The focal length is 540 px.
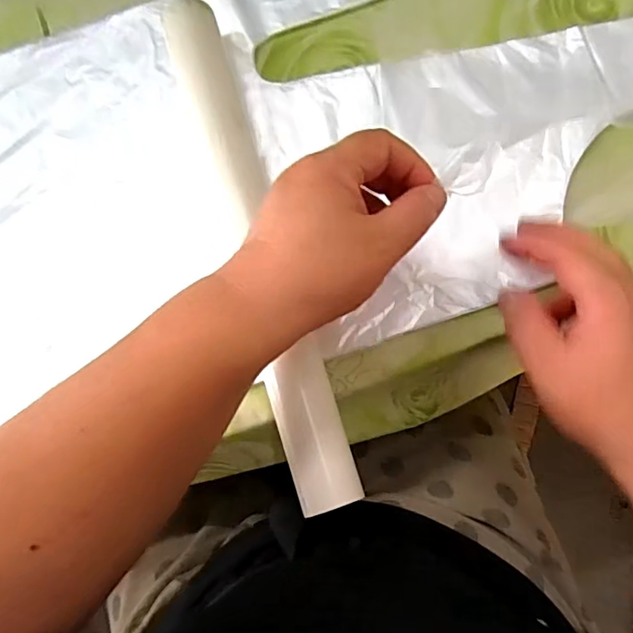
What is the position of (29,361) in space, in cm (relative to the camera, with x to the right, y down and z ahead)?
(-20.9, 3.6, 42.1)

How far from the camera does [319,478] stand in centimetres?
32.0

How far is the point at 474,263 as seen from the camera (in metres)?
0.373

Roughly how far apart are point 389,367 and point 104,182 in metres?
0.256

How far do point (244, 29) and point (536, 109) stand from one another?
0.738 feet

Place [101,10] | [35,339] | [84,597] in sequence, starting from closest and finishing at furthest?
[84,597] < [35,339] < [101,10]

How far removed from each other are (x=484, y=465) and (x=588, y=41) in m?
0.324

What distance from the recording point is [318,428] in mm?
332

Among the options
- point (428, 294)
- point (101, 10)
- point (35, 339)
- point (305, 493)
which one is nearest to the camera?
point (305, 493)

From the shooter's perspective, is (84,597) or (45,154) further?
(45,154)

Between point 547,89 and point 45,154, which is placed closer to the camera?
point 547,89

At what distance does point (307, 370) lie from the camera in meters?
0.343

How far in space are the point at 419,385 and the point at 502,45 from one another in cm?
25.3

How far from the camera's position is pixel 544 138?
0.383m

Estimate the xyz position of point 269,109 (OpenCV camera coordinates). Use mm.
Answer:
(-31, -148, 428)

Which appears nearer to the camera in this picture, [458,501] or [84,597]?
[84,597]

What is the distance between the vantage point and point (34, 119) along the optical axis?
0.460 metres

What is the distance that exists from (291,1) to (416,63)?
0.362 feet

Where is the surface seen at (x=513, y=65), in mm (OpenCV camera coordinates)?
(143, -176, 402)

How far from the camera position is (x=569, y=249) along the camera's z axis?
293 millimetres

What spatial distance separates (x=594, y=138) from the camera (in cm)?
37.8

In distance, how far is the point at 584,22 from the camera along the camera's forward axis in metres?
0.408

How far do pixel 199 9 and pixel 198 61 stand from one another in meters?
0.046
